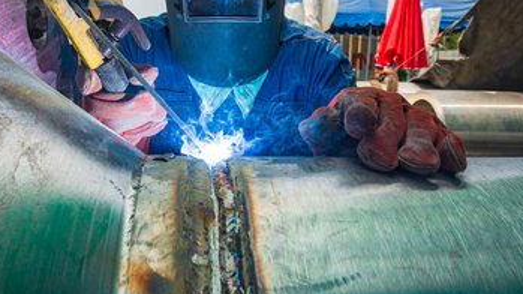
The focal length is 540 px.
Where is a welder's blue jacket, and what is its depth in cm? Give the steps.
Location: (274, 99)
Opposite edges: (158, 90), (352, 84)
Apparent span = √((352 − 158)² + (90 − 84)²) = 194 px
Actual span ≈ 37.4 cm
Distance = focal length × actual span ÷ apparent span = 540 × 37.4 ÷ 194 = 104.1 cm
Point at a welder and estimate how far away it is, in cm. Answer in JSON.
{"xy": [252, 45], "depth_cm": 90.8}
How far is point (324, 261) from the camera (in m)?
0.354
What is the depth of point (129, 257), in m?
0.350
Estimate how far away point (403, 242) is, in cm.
36.3
